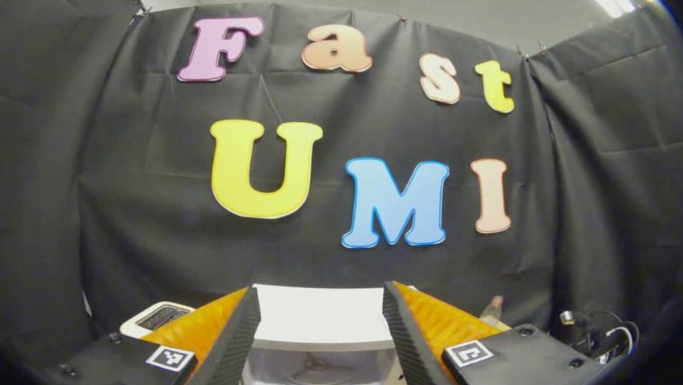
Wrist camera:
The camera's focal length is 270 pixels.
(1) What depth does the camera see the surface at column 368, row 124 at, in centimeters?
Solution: Maybe 83 cm.
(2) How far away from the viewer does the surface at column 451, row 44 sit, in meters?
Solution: The camera is 0.91 m from the surface at column 451, row 44.
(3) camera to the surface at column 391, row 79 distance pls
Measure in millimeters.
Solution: About 846 mm.
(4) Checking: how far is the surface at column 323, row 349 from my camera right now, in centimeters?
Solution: About 37 cm.
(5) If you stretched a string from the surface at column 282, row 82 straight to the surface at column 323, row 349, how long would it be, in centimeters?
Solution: Straight line: 85 cm.
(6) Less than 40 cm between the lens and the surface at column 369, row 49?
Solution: no
